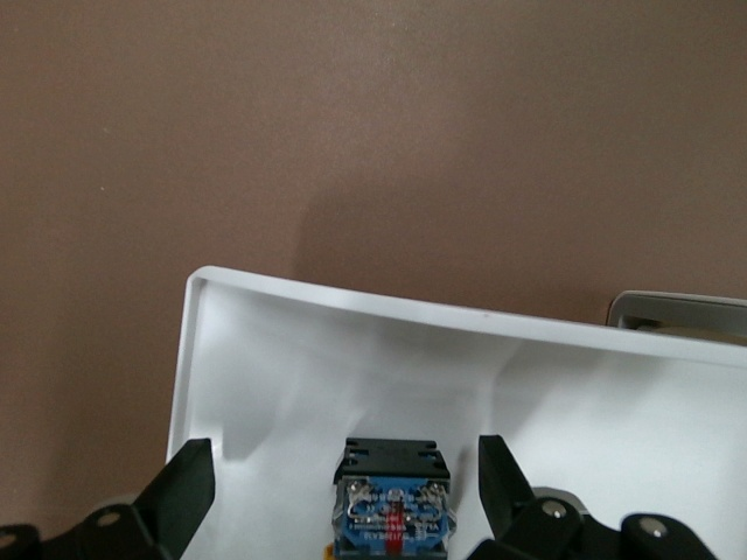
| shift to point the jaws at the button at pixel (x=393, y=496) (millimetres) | 16 right, then 1 down |
